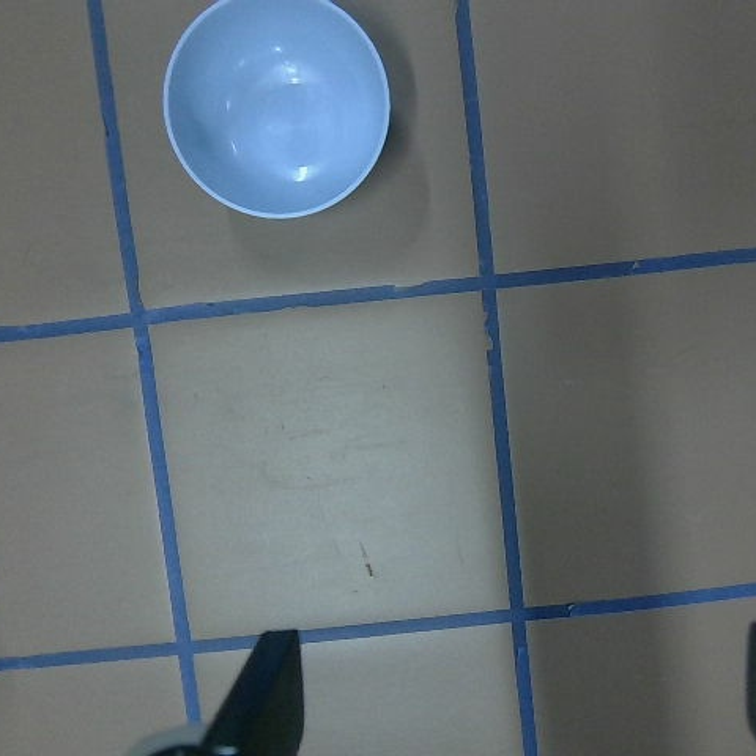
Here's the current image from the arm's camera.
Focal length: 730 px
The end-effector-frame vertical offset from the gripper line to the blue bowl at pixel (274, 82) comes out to two hundred fifteen millimetres up.
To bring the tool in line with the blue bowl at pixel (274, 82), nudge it left.
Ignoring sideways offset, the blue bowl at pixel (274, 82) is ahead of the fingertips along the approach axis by three hundred forty-three millimetres.
